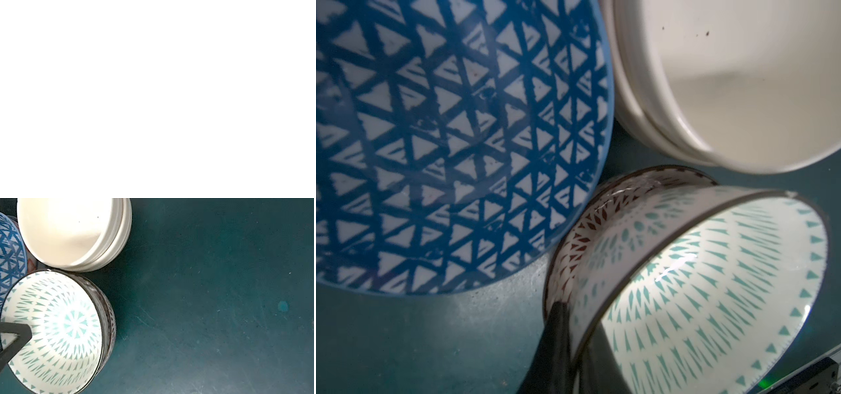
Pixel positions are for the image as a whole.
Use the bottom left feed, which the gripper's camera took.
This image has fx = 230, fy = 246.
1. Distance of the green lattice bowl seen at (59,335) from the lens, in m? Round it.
0.27 m
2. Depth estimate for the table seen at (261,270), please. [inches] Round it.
10 in
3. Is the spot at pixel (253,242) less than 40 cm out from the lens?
yes
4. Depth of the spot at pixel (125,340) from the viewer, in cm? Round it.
29 cm
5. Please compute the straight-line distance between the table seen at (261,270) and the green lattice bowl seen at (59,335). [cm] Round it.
24 cm
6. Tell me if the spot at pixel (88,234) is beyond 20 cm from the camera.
yes
